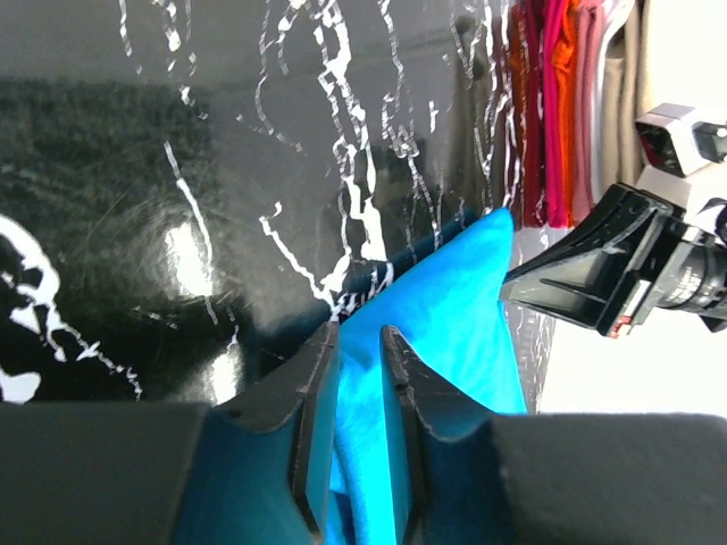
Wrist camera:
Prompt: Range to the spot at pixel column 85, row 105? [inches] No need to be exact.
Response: 4 inches

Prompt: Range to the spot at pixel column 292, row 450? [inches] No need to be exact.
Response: 3 inches

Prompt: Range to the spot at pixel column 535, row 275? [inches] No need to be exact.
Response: 13 inches

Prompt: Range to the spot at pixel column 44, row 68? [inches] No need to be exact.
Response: 4 inches

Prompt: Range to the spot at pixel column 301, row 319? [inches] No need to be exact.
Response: 7 inches

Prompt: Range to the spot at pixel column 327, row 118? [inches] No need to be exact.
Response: 7 inches

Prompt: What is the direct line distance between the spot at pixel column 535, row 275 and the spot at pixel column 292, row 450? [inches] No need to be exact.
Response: 11 inches

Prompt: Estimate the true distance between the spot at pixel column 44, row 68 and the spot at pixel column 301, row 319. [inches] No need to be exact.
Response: 4 inches

